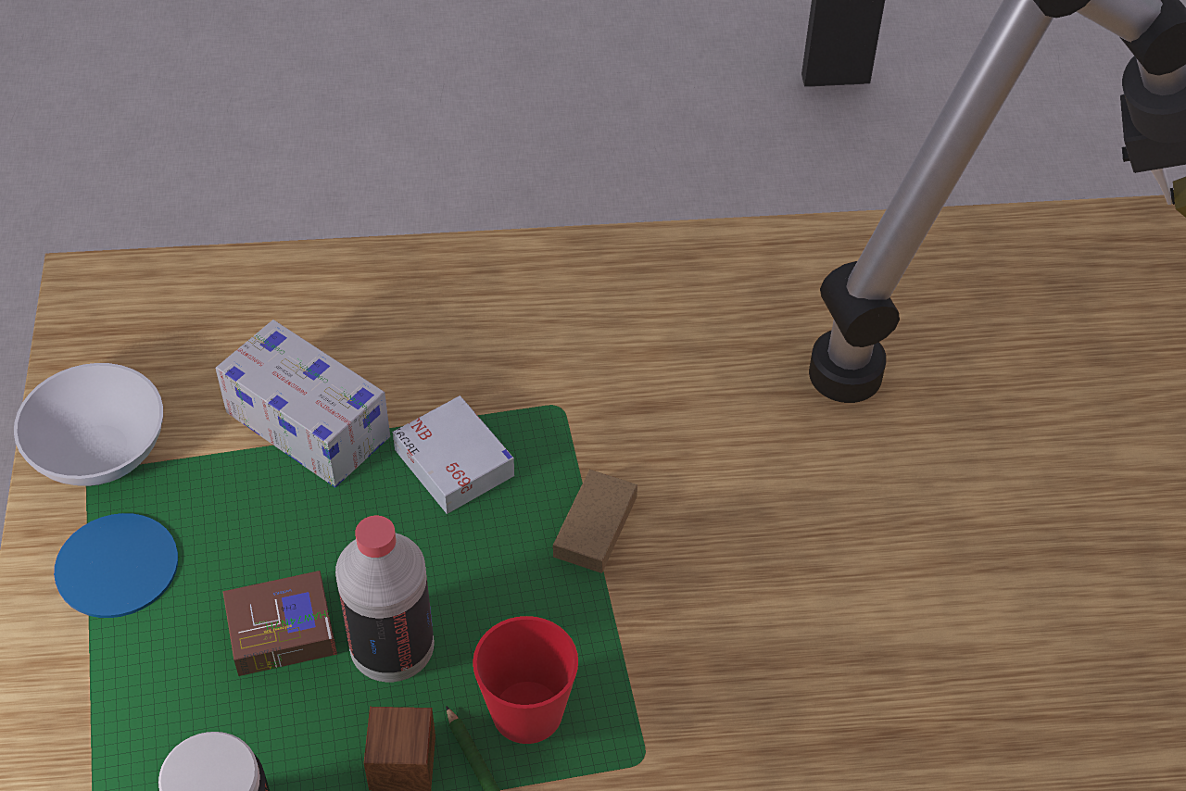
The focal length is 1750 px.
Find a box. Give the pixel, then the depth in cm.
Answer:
(453, 454), 154.7 cm

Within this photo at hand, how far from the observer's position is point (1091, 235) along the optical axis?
5.790 feet

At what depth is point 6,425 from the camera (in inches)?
96.44

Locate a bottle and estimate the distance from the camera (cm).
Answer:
[384,602], 134.4 cm

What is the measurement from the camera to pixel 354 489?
5.106 feet

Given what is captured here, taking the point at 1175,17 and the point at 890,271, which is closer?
the point at 1175,17

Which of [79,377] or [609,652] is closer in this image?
[609,652]

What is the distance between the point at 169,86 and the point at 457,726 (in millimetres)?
1788

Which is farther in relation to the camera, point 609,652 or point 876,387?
point 876,387

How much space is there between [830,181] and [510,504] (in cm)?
137.9

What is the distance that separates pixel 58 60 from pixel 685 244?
1.595 metres

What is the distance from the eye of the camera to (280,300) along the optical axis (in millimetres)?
1696

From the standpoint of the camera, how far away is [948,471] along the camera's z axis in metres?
1.577

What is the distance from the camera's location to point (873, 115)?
287.3 centimetres

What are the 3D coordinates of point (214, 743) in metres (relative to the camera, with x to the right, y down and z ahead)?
(-0.280, 0.257, 1.292)

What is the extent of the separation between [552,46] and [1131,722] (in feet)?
6.045

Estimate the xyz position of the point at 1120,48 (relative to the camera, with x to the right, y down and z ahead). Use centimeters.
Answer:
(90.2, -59.3, 298.6)

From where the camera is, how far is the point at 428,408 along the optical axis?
1615 millimetres

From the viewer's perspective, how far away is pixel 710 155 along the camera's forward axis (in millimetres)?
2809
